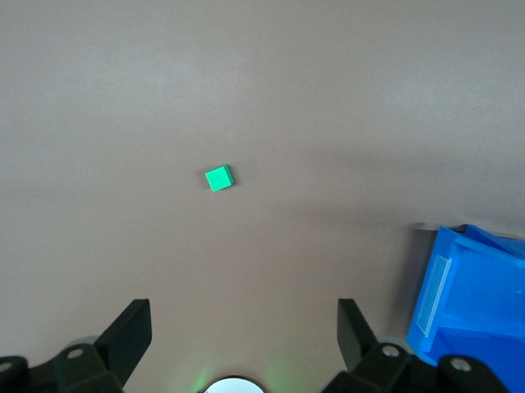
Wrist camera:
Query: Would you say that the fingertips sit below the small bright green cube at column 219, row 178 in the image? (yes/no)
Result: Yes.
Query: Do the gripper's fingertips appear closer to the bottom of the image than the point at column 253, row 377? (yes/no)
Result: No.
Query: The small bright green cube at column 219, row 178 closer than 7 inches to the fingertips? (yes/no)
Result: No.
